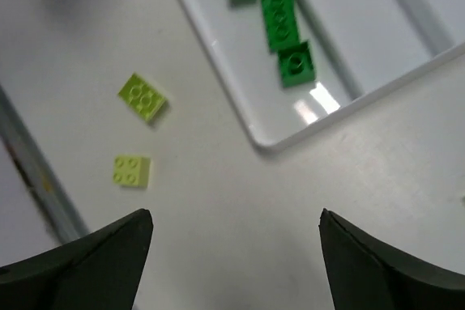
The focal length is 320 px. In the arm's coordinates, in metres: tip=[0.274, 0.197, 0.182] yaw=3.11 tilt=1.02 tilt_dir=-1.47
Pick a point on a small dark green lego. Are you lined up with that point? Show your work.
Small dark green lego: pixel (294, 58)
Where the gripper would land if lowered straight down: (278, 219)
Gap right in the image ≈ 0.020 m
Gap up in the image ≈ 0.150 m
Image right, in the arm's axes = (cos(yaw), sin(yaw)) = (cos(3.11), sin(3.11)) = (-1.000, 0.032)
Image up, in the arm's axes = (-sin(yaw), cos(yaw)) = (-0.032, -1.000)
Move = gap right × image right + gap up × image up = 0.020 × (-1.000, 0.032) + 0.150 × (-0.032, -1.000) = (-0.025, -0.149) m
New position = tip + move = (0.274, 0.197) + (-0.025, -0.149) = (0.249, 0.048) m
Distance to move = √((-0.025)² + (-0.149)²) = 0.151 m
Lined up (within 0.02 m)? 0.151 ≥ 0.02, so no
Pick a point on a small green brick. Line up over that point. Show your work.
Small green brick: pixel (130, 167)
Where the gripper would land if lowered straight down: (278, 219)
Gap right in the image ≈ -0.152 m
Gap up in the image ≈ 0.053 m
Image right, in the arm's axes = (cos(yaw), sin(yaw)) = (cos(3.11), sin(3.11)) = (-1.000, 0.032)
Image up, in the arm's axes = (-sin(yaw), cos(yaw)) = (-0.032, -1.000)
Move = gap right × image right + gap up × image up = -0.152 × (-1.000, 0.032) + 0.053 × (-0.032, -1.000) = (0.150, -0.058) m
New position = tip + move = (0.274, 0.197) + (0.150, -0.058) = (0.424, 0.139) m
Distance to move = √(0.150² + (-0.058)²) = 0.161 m
Lined up to begin with (within 0.02 m)? 0.161 ≥ 0.02, so no
